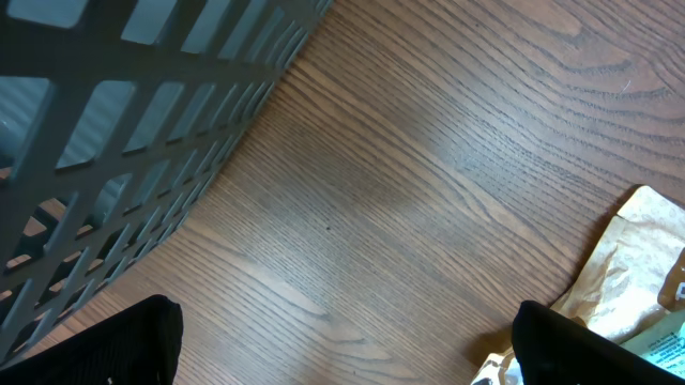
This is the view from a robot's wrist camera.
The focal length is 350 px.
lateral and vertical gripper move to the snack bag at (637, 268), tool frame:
Right: 200 millimetres, down: 77 millimetres.
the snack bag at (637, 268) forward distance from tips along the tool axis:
117 millimetres.
